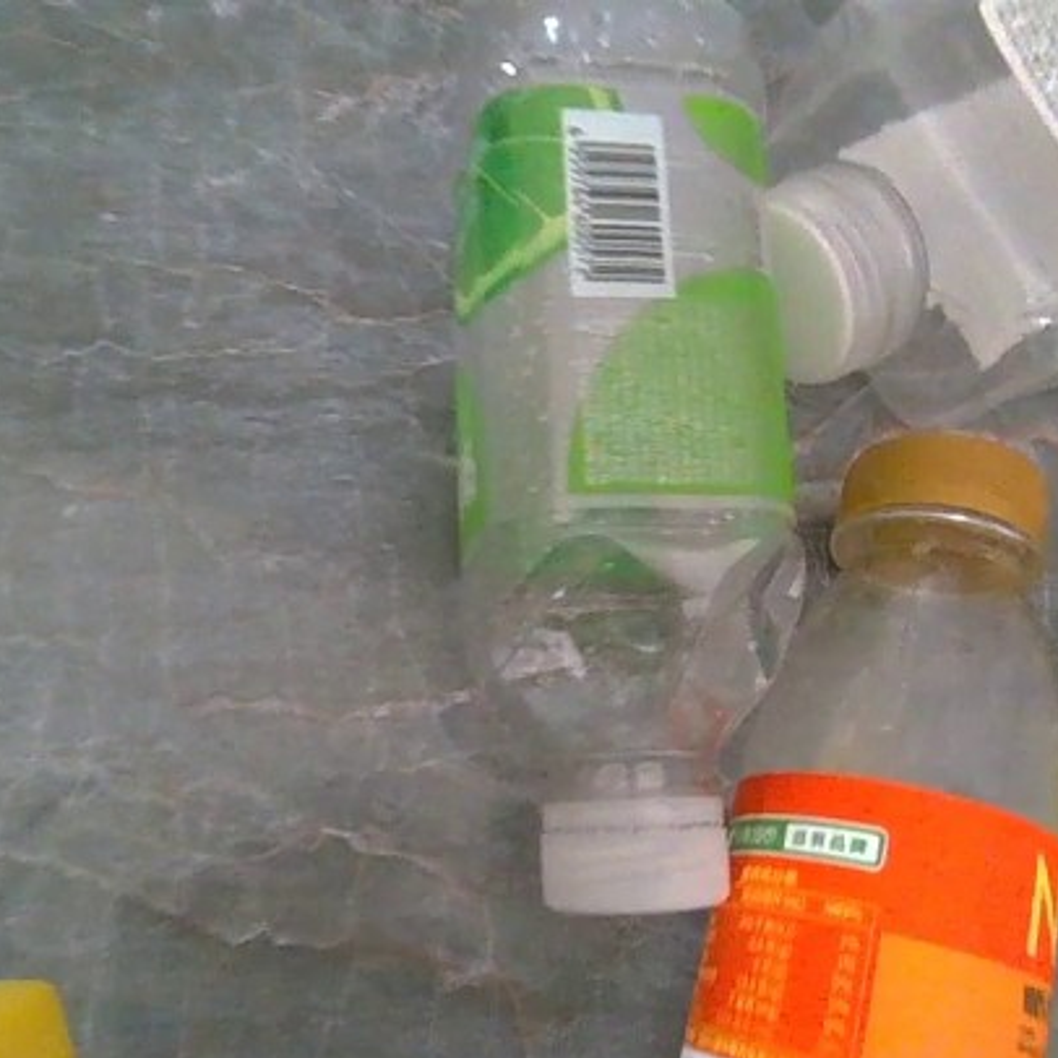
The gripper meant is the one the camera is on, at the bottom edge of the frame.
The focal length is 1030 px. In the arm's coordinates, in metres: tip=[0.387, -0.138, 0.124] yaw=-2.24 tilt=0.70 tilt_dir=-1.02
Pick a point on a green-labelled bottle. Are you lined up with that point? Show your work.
Green-labelled bottle: at (621, 444)
Where the gripper would land if lowered vertically: (422, 921)
Offset right in the image: about 0.022 m
Offset up in the image: about 0.075 m
Image right, in the arm's axes = (cos(yaw), sin(yaw)) = (cos(-2.24), sin(-2.24)) = (-0.620, -0.784)
Image up, in the arm's axes = (-sin(yaw), cos(yaw)) = (0.784, -0.620)
Move = offset right * image right + offset up * image up = 0.022 * (-0.620, -0.784) + 0.075 * (0.784, -0.620) = (0.045, -0.064) m
New position = tip + move = (0.387, -0.138) + (0.045, -0.064) = (0.432, -0.202) m
Distance to move = sqrt(0.045^2 + (-0.064)^2) = 0.078 m
Lined up (within 0.02 m)? 0.078 >= 0.02, so no
